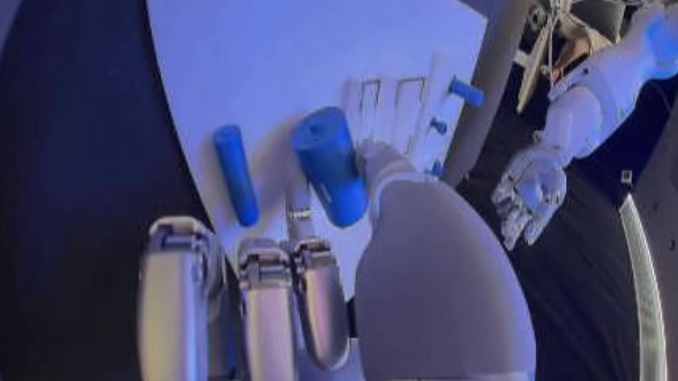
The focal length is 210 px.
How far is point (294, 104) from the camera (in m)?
0.119
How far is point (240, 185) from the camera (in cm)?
10.1
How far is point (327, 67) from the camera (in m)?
0.122
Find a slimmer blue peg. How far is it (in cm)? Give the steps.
Position in the image: (235, 174)
Endpoints: (224, 127), (252, 225)
Apparent size = √((252 − 224)² + (225 − 127)²) = 102 px
True size ≈ 4.7 cm
Distance = focal length × true size / apparent size = 210 × 4.7 / 102 = 9.7 cm
